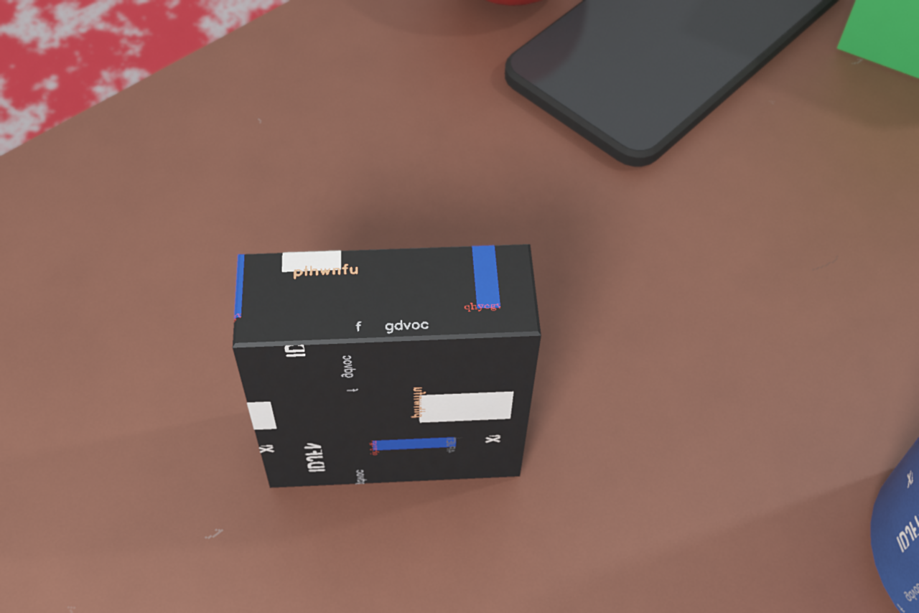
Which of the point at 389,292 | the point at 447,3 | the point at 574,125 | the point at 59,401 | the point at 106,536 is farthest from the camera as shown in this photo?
the point at 447,3

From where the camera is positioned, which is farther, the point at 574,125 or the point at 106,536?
the point at 574,125

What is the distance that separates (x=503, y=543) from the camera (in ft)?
1.090

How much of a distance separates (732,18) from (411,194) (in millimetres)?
150

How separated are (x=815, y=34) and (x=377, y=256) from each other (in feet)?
0.823

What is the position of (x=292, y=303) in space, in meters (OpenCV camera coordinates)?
(-0.041, -0.001, 0.281)

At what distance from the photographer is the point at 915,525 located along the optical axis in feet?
0.979

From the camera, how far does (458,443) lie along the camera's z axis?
1.059 feet

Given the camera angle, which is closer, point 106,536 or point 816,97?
point 106,536

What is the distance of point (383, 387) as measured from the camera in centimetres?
29.5

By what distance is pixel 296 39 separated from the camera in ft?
1.467

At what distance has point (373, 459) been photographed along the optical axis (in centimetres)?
32.8

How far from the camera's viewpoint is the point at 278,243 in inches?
15.40

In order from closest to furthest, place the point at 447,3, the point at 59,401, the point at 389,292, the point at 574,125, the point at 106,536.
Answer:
the point at 389,292 → the point at 106,536 → the point at 59,401 → the point at 574,125 → the point at 447,3

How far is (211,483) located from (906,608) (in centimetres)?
20.0

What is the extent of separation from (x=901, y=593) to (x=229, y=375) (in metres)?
0.207

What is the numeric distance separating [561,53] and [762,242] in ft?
0.348

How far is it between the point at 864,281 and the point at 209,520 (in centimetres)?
22.8

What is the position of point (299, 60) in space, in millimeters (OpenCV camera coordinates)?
(-61, -94, 441)

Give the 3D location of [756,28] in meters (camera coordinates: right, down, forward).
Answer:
(0.115, -0.108, 0.444)

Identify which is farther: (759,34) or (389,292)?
(759,34)

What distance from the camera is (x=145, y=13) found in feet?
5.033

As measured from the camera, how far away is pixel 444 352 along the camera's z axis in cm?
28.2
